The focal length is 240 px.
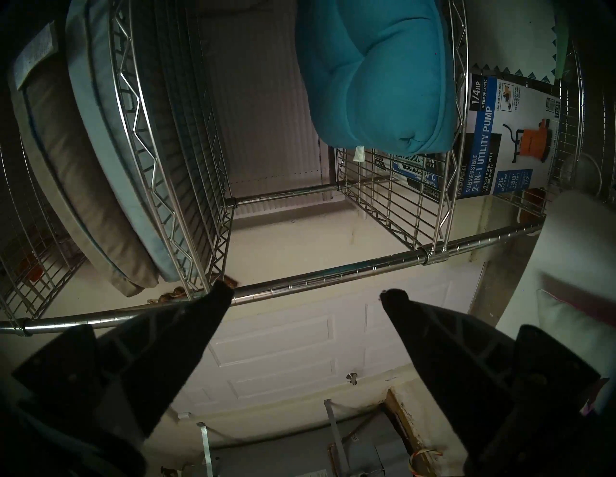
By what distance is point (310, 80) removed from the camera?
0.511 meters

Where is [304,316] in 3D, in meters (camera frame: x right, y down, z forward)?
(-0.009, 0.385, 1.110)

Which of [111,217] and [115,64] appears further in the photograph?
[111,217]

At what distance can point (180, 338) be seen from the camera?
7.7 centimetres

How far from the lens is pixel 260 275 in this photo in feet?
3.001

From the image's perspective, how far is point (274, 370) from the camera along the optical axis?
4.147 ft

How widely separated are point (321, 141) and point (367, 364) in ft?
4.392

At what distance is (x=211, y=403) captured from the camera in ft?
4.272

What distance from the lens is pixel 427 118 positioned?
0.237 m

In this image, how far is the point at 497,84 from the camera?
0.291 meters

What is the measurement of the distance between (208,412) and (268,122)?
1708 millimetres

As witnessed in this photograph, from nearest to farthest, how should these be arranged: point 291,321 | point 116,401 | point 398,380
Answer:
1. point 116,401
2. point 291,321
3. point 398,380

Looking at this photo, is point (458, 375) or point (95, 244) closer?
point (458, 375)

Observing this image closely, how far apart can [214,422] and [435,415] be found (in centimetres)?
145.8

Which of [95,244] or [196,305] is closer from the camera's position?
[196,305]

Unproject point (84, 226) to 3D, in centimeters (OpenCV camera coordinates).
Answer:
(-30.3, -1.5, 27.1)

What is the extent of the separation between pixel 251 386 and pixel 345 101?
149.5 centimetres

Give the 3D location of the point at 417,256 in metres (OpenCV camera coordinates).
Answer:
(0.176, 0.031, 0.363)

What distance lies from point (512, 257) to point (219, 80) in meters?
1.532

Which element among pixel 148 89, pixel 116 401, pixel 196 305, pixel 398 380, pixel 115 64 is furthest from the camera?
pixel 398 380

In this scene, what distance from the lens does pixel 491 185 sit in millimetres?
381

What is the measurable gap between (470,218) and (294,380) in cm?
131.1

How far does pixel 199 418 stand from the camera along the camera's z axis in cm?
132.8
